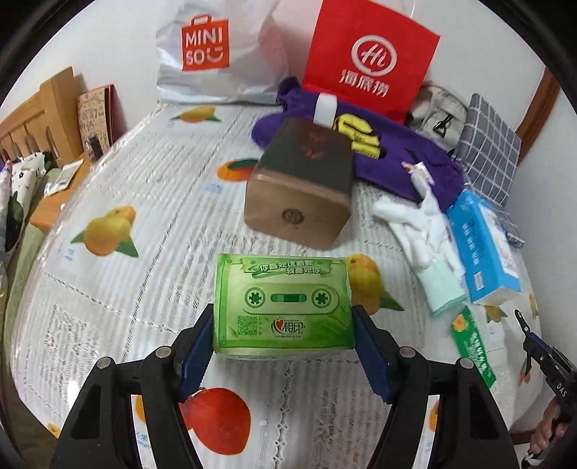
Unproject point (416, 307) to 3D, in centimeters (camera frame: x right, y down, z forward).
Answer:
(13.0, 5.7, 18.7)

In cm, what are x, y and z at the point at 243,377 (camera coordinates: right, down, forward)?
(-2.8, 8.7, 13.4)

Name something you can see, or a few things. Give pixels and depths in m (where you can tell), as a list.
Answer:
- brown box (299, 191): 0.153 m
- Miniso plastic bag (209, 54)
- green tissue pack (283, 307): 0.101 m
- blue tissue pack (483, 245)
- red Haidilao paper bag (368, 61)
- purple cloth (408, 159): 0.341 m

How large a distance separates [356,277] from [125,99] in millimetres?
758

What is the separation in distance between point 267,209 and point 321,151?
2.78 inches

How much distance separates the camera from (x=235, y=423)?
115 millimetres

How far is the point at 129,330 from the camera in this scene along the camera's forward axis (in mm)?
130

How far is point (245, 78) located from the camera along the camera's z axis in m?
0.279

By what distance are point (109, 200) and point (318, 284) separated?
23.6 centimetres

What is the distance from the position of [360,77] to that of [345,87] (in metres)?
0.037

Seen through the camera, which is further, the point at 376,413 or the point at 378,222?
the point at 378,222

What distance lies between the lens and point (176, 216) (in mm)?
191

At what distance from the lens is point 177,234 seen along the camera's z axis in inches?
7.18

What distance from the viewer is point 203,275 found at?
167 mm

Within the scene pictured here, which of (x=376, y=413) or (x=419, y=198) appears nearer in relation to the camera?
(x=376, y=413)

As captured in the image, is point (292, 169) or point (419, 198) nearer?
point (292, 169)

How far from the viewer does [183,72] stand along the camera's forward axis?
251mm

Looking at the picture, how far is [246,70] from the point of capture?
26.3cm
